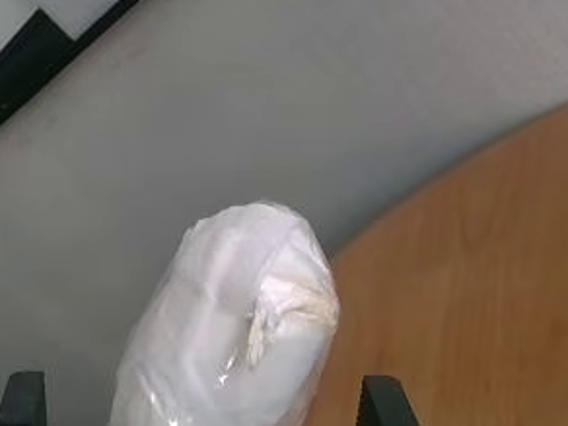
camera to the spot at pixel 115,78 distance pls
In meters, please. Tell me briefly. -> Close to 0.726 m.
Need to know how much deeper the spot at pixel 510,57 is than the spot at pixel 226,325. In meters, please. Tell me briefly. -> 0.383 m behind.
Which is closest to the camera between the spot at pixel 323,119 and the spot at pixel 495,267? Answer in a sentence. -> The nearer one is the spot at pixel 495,267.
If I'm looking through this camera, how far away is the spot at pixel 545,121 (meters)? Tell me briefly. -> Somewhere near 0.551 m.
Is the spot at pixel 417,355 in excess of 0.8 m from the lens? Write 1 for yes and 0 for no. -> 0
